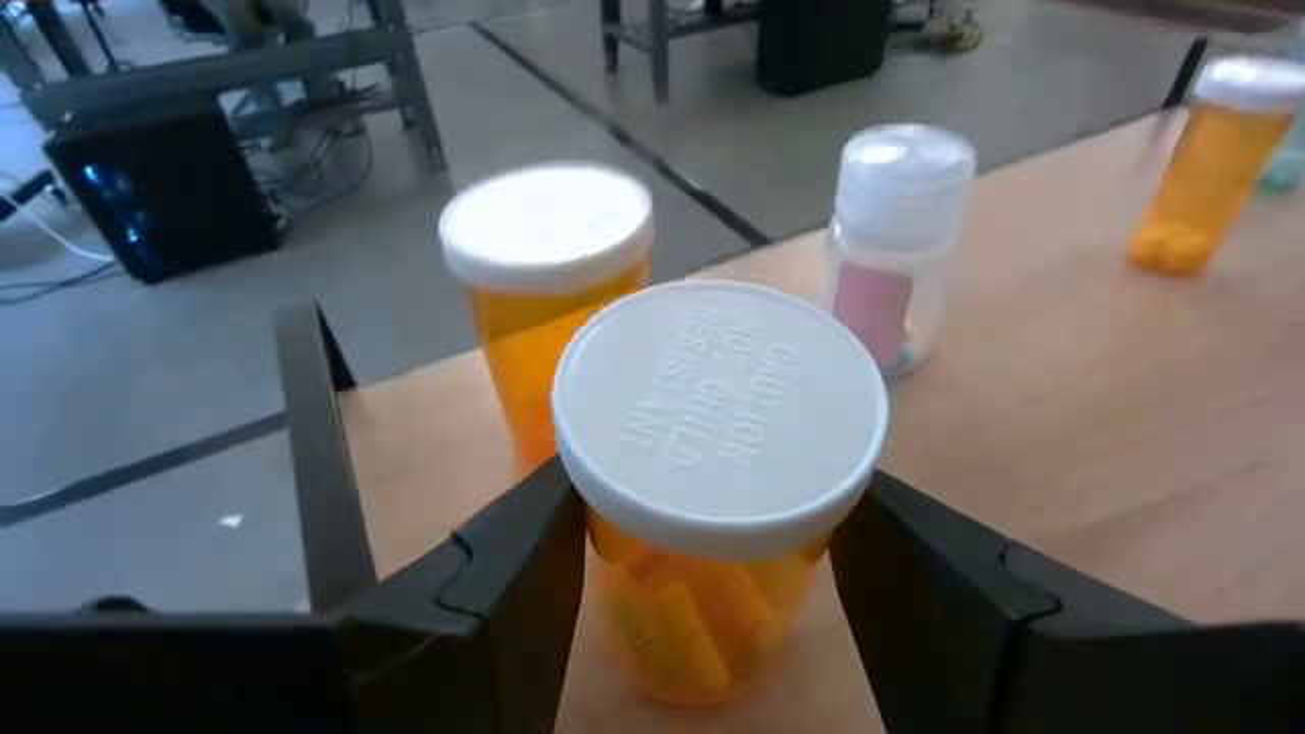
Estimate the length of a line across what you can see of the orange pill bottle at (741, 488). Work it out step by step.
Physical size ≈ 6.0 cm
Endpoints: (681, 282), (784, 634)
Size in pixels = √((784 - 681)² + (634 - 282)²) = 367 px
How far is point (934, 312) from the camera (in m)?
0.184
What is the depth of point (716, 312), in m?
0.099
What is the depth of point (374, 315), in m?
2.068
